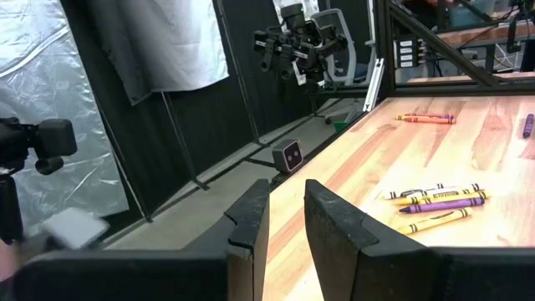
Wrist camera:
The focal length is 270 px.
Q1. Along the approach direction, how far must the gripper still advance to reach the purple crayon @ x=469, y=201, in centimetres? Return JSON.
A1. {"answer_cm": 18.2}

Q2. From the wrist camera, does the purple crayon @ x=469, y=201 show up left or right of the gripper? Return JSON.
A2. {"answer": "right"}

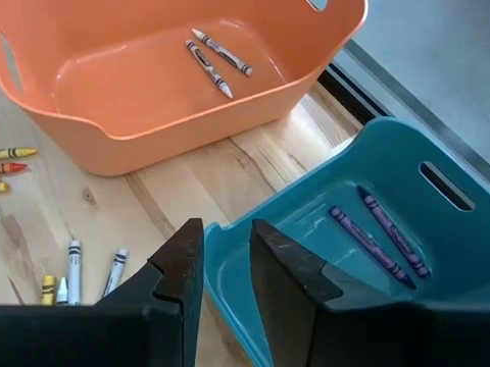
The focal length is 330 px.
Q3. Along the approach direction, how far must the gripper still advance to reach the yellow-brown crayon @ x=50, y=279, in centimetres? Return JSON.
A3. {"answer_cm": 11.7}

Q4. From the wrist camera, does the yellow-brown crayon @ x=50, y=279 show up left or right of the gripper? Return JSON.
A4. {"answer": "left"}

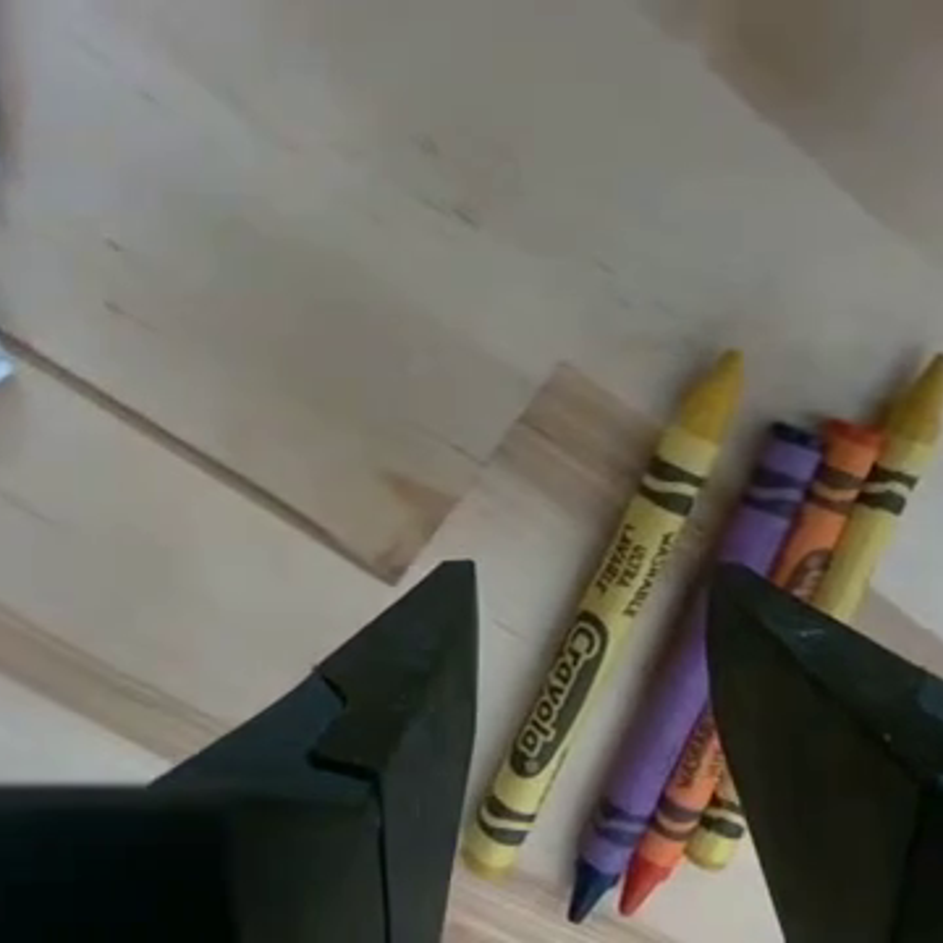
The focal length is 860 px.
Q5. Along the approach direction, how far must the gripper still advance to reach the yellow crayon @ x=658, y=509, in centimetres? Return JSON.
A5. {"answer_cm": 2.1}

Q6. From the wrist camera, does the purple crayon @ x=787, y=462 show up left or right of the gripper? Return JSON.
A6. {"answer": "right"}

